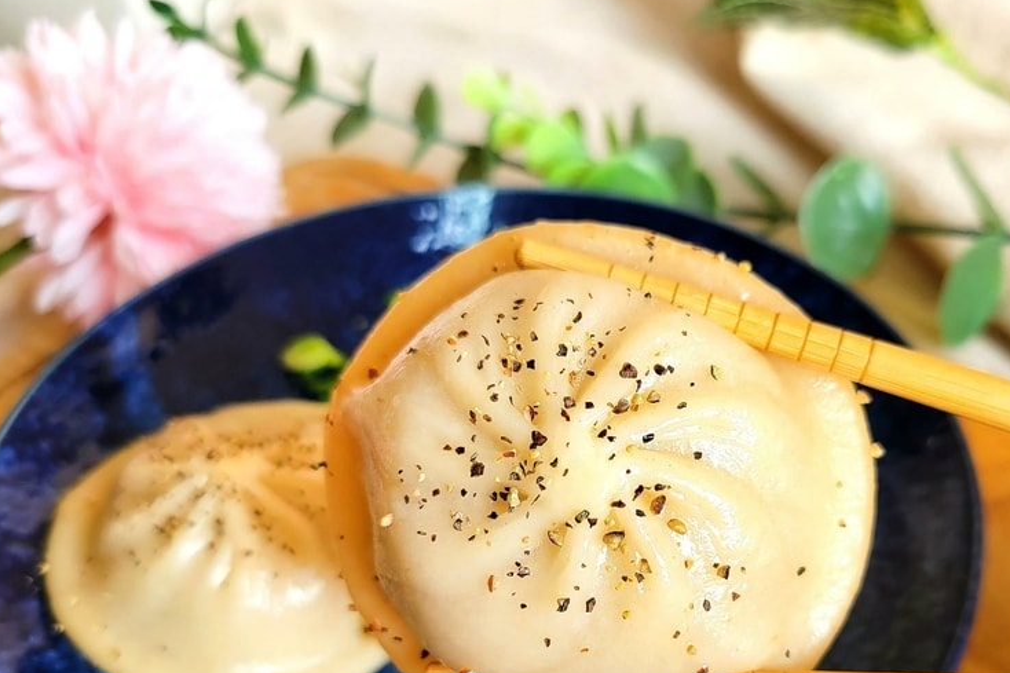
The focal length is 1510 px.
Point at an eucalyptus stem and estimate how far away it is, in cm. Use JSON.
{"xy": [328, 97], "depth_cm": 37.0}
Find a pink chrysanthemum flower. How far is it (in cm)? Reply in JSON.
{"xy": [117, 158], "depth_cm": 32.3}
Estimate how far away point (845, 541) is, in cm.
27.4
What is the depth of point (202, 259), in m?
0.343
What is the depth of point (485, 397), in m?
0.253
